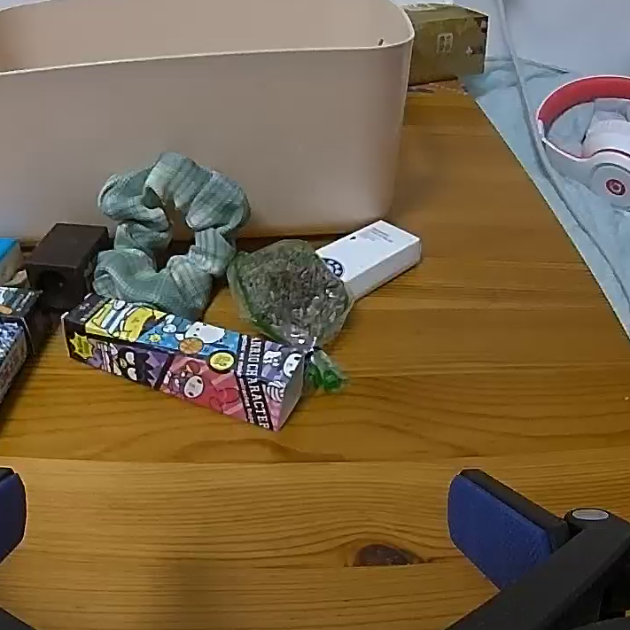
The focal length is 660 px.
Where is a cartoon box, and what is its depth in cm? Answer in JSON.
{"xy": [244, 377], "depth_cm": 26.3}
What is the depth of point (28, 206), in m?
0.351
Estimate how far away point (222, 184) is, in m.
0.319
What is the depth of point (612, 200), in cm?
53.1
